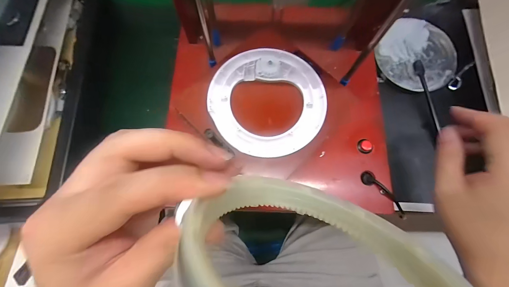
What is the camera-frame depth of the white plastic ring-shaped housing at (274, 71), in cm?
25.8
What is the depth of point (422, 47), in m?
0.35
